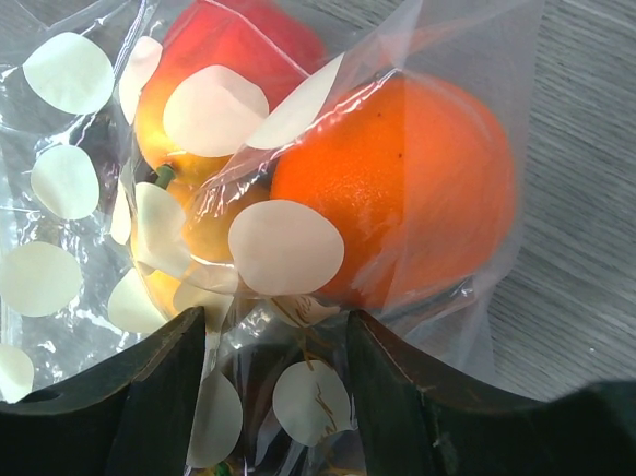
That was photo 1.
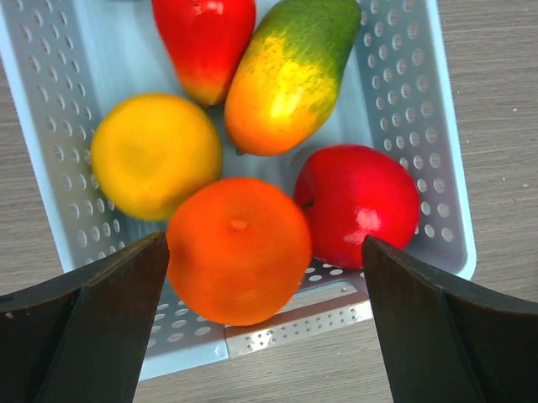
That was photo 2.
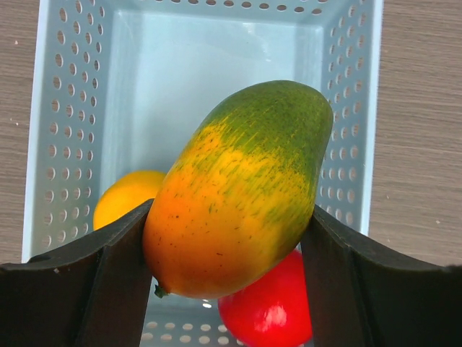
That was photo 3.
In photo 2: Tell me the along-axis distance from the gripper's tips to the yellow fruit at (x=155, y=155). 5 centimetres.
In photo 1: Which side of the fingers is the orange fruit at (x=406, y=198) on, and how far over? 3 centimetres right.
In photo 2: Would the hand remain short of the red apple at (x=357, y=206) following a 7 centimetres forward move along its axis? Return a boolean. False
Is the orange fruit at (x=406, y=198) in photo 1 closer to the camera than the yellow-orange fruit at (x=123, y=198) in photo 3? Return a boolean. True
